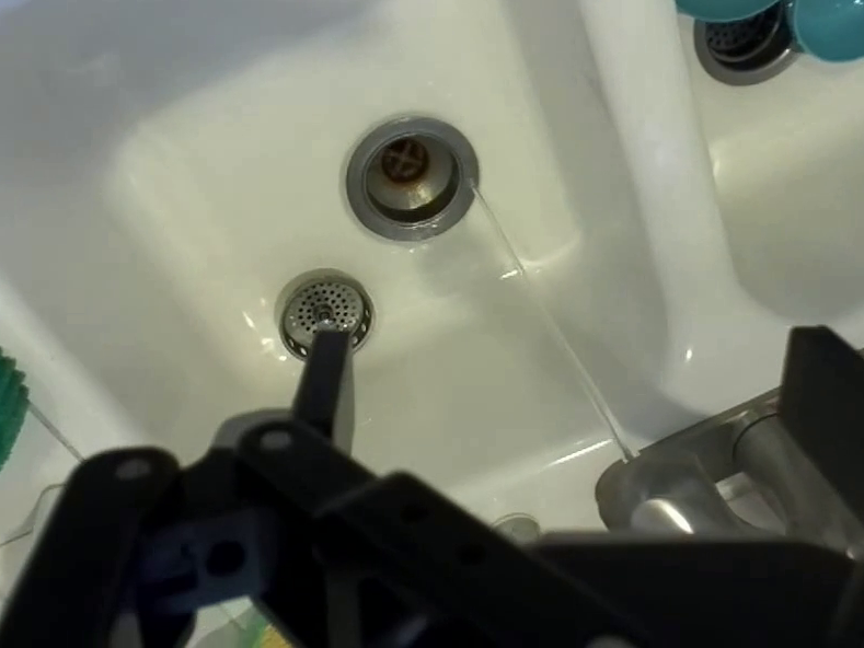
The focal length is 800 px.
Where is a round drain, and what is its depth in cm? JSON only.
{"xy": [414, 170], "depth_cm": 68.0}
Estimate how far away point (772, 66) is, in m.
0.69
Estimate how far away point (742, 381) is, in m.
0.59
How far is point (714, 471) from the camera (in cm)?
60.6
